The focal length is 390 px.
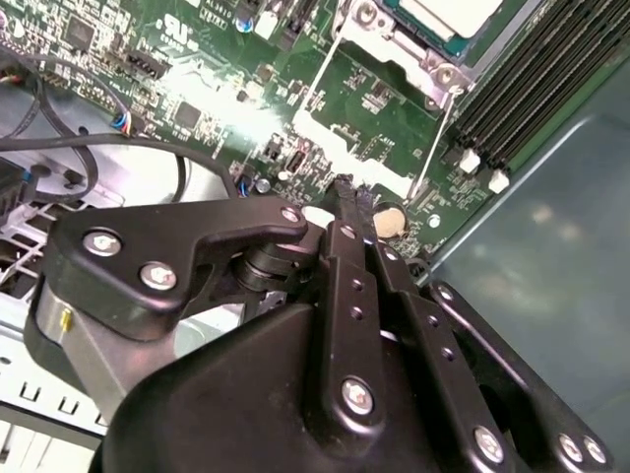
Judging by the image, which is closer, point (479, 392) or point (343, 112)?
point (479, 392)

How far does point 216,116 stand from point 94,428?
0.572ft

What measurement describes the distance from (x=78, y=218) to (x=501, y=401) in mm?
105

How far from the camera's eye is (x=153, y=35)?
7.10 inches

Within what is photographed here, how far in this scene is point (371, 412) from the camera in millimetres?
61

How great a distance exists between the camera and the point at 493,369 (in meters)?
0.100

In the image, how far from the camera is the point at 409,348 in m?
0.088

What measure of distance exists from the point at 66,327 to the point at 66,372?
1.4 cm

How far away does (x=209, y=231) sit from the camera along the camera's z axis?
0.295 feet

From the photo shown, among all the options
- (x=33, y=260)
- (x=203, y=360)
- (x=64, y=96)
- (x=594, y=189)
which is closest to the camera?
(x=203, y=360)

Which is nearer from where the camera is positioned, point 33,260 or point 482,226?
point 33,260

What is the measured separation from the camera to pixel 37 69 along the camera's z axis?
189 mm

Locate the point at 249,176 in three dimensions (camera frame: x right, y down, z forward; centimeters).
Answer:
(-3.5, -3.2, 21.7)

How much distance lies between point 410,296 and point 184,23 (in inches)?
6.30

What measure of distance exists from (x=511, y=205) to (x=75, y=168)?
0.250 m

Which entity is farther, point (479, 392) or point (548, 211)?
point (548, 211)

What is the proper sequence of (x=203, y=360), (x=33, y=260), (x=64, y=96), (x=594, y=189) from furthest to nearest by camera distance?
1. (x=64, y=96)
2. (x=33, y=260)
3. (x=594, y=189)
4. (x=203, y=360)

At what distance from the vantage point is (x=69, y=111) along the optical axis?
0.212 meters

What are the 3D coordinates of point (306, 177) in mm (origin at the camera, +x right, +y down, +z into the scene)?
(-4, -31, 217)

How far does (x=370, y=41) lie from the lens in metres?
0.173

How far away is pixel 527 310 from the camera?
0.166 m

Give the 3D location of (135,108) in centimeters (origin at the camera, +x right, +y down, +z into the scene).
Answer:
(-9.1, -6.4, 19.9)

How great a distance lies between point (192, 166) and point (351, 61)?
108mm
